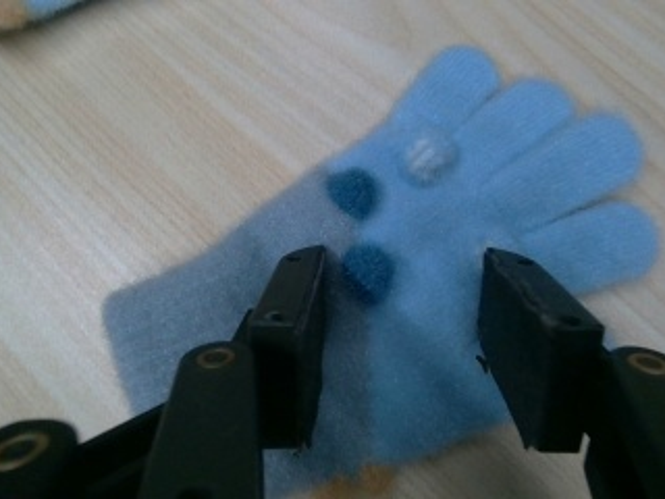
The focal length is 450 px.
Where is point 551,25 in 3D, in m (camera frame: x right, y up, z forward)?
(0.063, 0.065, 0.126)

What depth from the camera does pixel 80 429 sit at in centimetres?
11.4

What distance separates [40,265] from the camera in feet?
0.41

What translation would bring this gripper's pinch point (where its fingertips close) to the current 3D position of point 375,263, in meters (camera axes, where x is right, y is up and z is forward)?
(-0.005, 0.003, 0.001)

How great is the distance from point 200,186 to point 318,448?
7.4 centimetres

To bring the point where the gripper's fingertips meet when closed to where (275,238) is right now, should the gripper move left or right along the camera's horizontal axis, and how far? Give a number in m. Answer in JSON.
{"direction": "left", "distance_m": 0.030}

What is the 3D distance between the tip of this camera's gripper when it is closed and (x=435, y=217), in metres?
0.02

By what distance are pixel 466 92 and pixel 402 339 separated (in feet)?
0.23

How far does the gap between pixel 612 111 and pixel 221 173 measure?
109 mm

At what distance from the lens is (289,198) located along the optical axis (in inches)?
4.80

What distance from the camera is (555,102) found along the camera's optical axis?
120 mm

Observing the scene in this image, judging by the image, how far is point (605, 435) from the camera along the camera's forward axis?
2.37 inches

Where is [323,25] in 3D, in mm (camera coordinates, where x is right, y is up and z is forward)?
(-3, 65, 132)

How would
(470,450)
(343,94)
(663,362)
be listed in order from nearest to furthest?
1. (663,362)
2. (470,450)
3. (343,94)

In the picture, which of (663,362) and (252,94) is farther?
(252,94)

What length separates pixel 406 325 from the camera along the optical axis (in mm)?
111

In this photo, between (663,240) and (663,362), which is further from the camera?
(663,240)

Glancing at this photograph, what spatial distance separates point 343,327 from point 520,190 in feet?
0.19

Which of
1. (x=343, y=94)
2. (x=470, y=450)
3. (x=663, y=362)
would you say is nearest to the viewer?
(x=663, y=362)

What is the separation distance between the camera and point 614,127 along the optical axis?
0.12 m

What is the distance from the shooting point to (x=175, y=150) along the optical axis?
0.418 feet

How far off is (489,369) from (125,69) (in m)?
0.13

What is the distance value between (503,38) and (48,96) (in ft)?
0.43

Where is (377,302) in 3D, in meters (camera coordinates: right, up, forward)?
(0.011, -0.013, 0.108)

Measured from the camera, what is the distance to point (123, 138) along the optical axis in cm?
12.9

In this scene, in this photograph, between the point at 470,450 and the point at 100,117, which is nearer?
the point at 470,450

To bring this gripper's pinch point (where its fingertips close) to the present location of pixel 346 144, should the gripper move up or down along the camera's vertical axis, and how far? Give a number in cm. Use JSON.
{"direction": "up", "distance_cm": 3.5}
